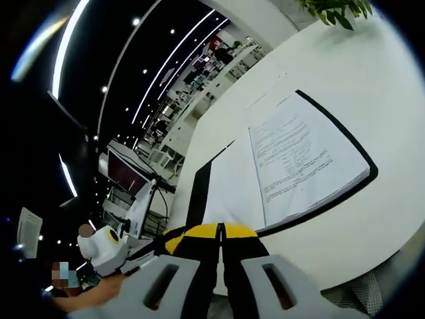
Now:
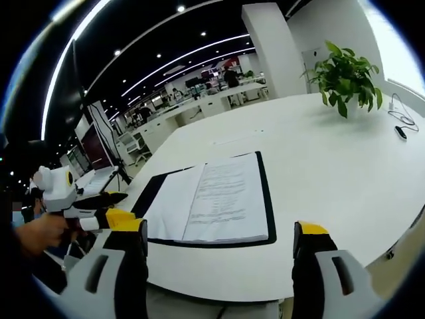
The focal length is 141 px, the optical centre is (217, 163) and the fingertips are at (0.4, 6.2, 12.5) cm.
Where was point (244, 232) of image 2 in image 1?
[343, 177]
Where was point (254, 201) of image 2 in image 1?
[331, 136]
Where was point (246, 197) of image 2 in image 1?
[319, 136]
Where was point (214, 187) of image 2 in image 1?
[273, 144]
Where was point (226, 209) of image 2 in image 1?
[304, 161]
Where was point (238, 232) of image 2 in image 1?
[336, 182]
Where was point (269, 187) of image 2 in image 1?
[332, 114]
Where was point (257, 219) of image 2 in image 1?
[348, 154]
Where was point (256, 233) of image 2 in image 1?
[358, 171]
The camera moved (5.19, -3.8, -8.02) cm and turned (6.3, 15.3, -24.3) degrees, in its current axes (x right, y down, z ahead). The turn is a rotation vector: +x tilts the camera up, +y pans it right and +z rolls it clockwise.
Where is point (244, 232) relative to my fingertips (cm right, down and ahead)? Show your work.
In image 1: (343, 177)
Lens distortion: too large to triangulate
Estimated depth ≈ 24.2 cm
Right of the camera ≈ 5.1 cm
Down from the camera ≈ 13.2 cm
Offset = (right, down, depth) − fingertips = (5.1, 13.2, 24.2) − (0.4, 6.2, 12.5) = (4.7, 7.0, 11.7) cm
Would closing now pinch that exact spot? no
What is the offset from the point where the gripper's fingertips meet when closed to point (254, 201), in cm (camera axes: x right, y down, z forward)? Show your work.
In image 1: (331, 136)
Lens distortion: too large to triangulate
Estimated depth ≈ 29.5 cm
Right of the camera ≈ 8.1 cm
Down from the camera ≈ 8.5 cm
Offset = (right, down, depth) − fingertips = (8.1, 8.5, 29.5) − (0.4, 6.2, 12.5) = (7.7, 2.3, 17.0) cm
Would closing now pinch that exact spot? no
